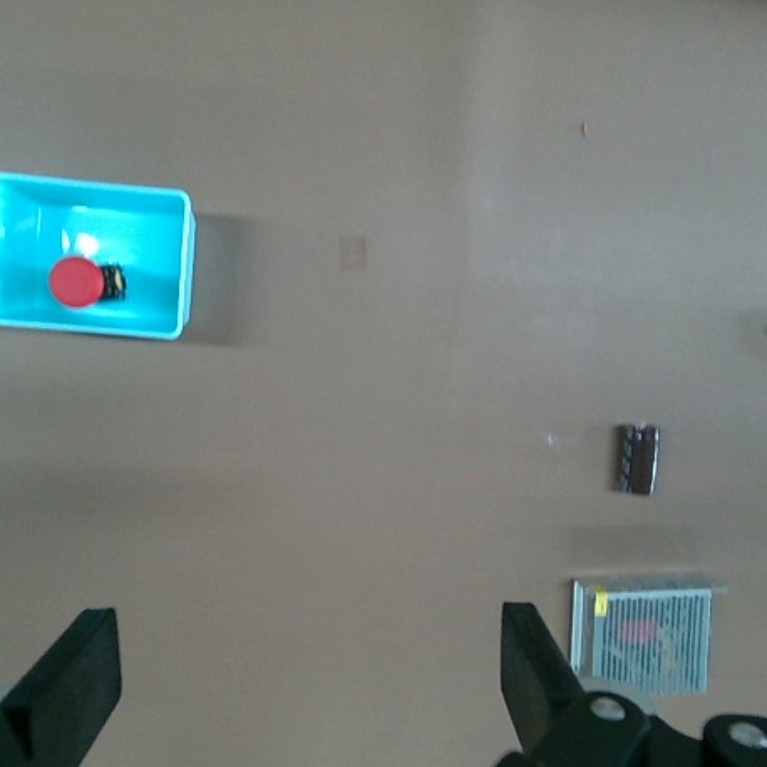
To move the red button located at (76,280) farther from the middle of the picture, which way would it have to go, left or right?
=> left
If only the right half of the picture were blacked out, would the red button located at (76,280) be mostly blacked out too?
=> no
